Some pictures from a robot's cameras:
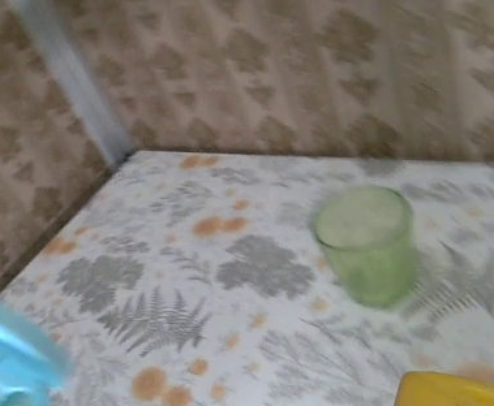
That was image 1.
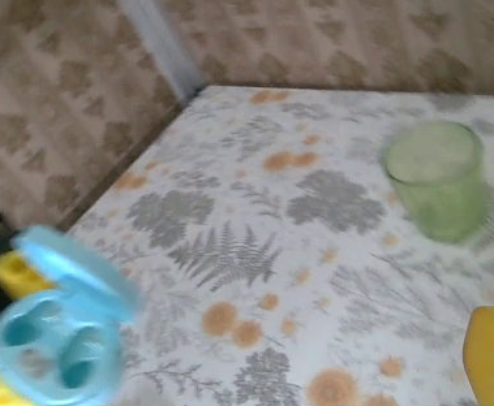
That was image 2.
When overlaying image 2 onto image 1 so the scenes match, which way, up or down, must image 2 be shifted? down
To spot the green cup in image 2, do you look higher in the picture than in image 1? yes
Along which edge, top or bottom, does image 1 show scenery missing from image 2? top
